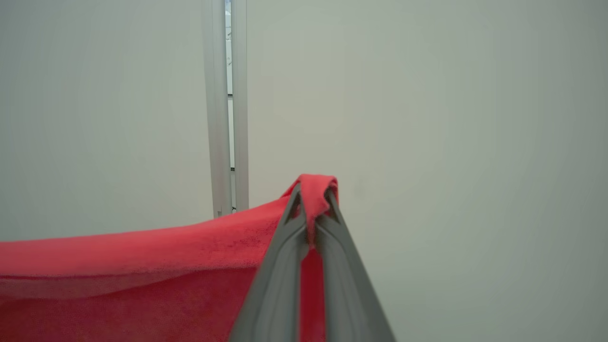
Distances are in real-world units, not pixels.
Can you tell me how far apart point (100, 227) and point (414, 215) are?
2.442 ft

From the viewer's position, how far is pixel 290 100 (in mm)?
475

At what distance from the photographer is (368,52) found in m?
0.45

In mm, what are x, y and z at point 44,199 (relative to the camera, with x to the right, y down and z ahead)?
(-661, 77, 568)

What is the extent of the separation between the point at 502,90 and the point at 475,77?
5.9 centimetres

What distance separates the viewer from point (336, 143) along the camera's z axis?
48.3 centimetres

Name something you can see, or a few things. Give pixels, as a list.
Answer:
- garment (142,276)

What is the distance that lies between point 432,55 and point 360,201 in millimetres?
315

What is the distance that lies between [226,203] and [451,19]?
1.909 ft

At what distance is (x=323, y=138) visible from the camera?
484 millimetres

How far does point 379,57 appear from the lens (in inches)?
17.51

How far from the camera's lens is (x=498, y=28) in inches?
16.52

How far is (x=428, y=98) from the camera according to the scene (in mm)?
451

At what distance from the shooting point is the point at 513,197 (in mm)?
472

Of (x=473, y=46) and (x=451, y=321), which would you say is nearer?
(x=473, y=46)

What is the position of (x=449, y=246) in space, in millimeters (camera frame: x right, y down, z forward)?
(317, 168, 505)

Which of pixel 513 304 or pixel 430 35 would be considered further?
pixel 513 304
